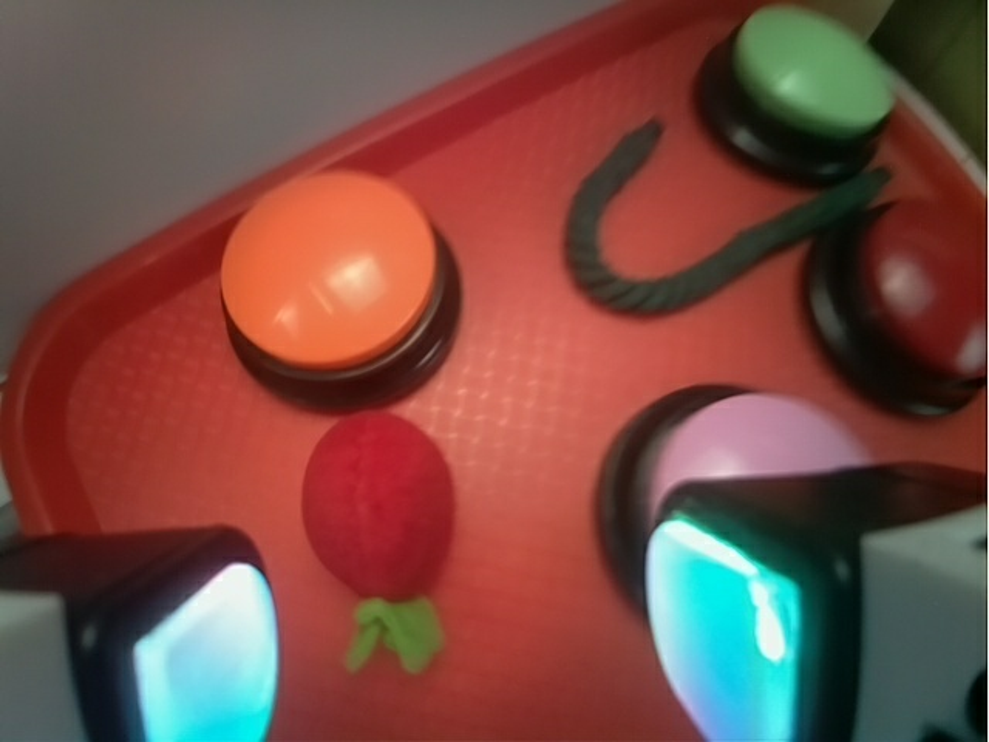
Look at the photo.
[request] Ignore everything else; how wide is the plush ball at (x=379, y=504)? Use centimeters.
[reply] 4.3cm
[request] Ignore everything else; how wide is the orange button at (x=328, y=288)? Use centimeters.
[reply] 6.9cm
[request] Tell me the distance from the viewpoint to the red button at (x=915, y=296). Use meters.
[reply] 0.165m
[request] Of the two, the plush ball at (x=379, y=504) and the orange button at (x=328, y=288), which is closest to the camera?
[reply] the plush ball
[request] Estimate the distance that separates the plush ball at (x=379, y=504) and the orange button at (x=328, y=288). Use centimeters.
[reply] 6.8cm
